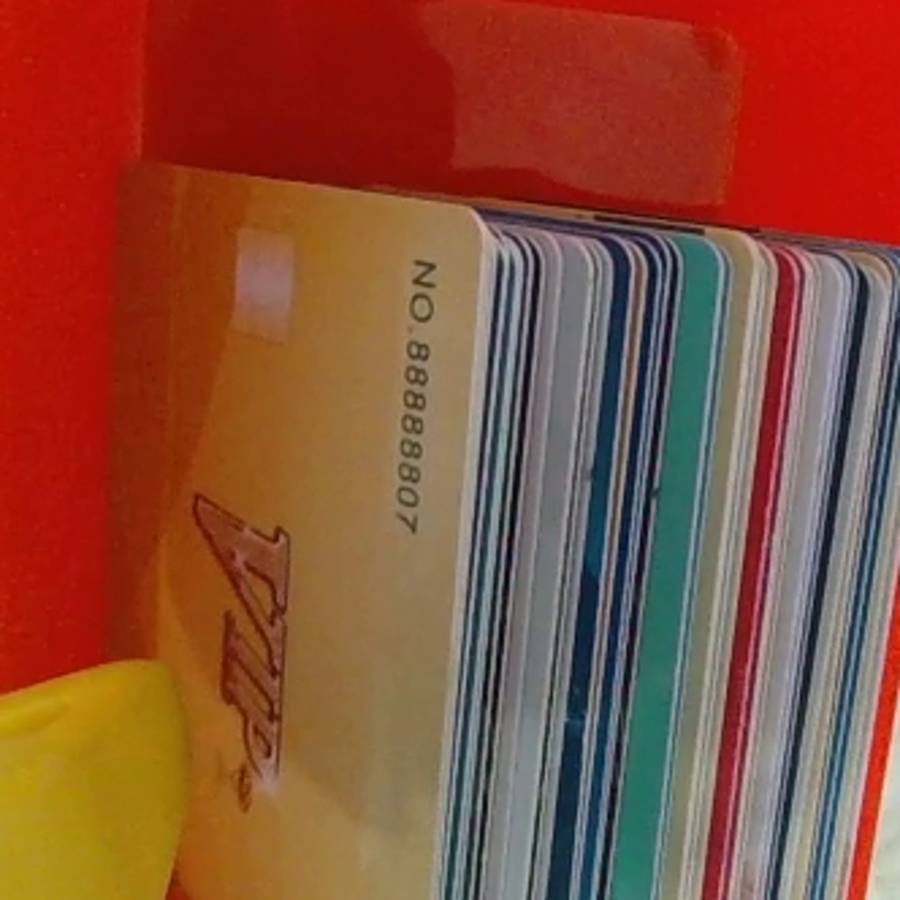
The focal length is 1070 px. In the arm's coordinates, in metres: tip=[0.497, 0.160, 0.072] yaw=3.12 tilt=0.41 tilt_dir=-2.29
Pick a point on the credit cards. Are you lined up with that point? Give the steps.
Credit cards: pixel (619, 557)
Spot straight below the gripper: (567, 715)
Gap right in the image ~ 0.005 m
Gap up in the image ~ 0.013 m
Image right, in the arm's axes = (cos(yaw), sin(yaw)) = (cos(3.12), sin(3.12)) = (-1.000, 0.022)
Image up, in the arm's axes = (-sin(yaw), cos(yaw)) = (-0.022, -1.000)
Move = gap right * image right + gap up * image up = 0.005 * (-1.000, 0.022) + 0.013 * (-0.022, -1.000) = (-0.005, -0.013) m
Target = tip + move = (0.497, 0.160) + (-0.005, -0.013) = (0.492, 0.147) m
Distance to move = sqrt((-0.005)**2 + (-0.013)**2) = 0.014 m
Lined up (within 0.02 m)? 0.014 < 0.02, so yes
